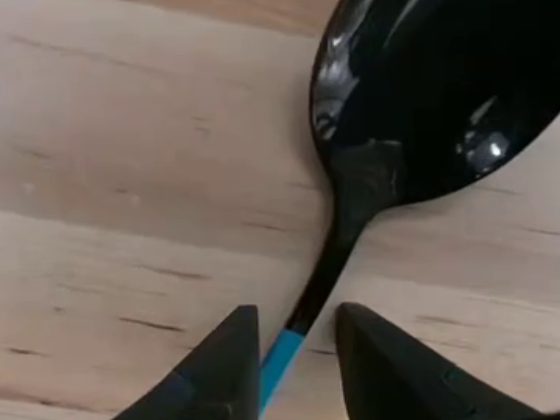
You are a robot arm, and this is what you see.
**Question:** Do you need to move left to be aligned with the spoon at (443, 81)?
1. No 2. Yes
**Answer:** 1.

